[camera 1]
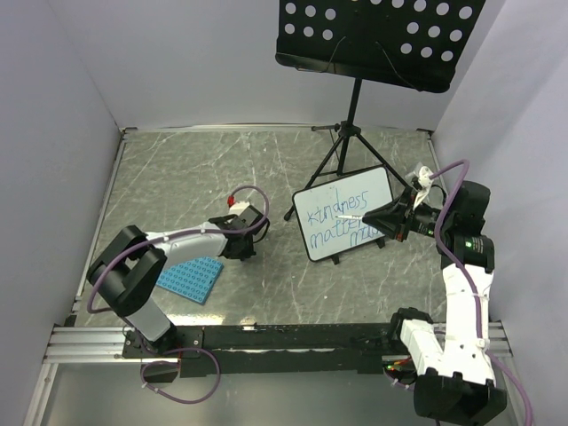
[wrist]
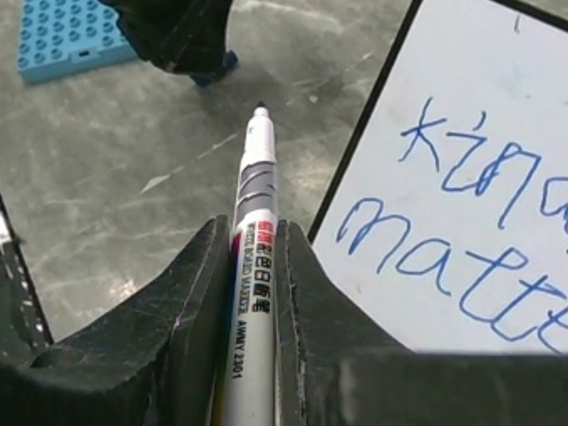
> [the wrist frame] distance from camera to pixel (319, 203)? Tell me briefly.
The camera is 0.48 m from pixel (319, 203).
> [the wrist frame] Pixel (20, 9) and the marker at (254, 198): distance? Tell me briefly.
I get 0.57 m.
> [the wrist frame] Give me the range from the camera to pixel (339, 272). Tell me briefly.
Its depth is about 0.41 m.
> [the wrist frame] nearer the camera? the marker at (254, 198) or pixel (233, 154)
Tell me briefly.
It looks like the marker at (254, 198) is nearer.
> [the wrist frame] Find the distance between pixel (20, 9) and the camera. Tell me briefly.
Depth: 0.63 m.
